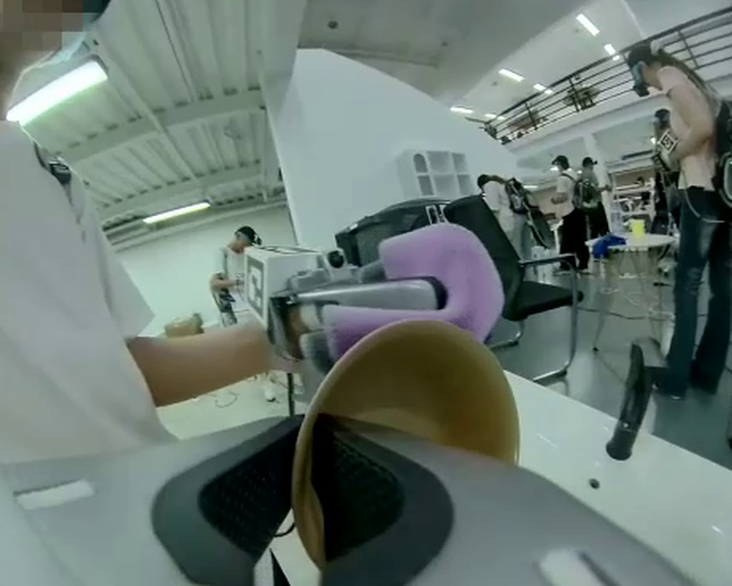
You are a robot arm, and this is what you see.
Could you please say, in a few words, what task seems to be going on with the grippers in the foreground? Handling a bowl with grippers
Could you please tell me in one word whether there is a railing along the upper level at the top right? Yes
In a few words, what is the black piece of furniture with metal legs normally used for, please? Sitting on
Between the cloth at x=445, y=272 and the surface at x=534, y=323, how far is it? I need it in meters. 2.41
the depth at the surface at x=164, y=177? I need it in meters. 2.68
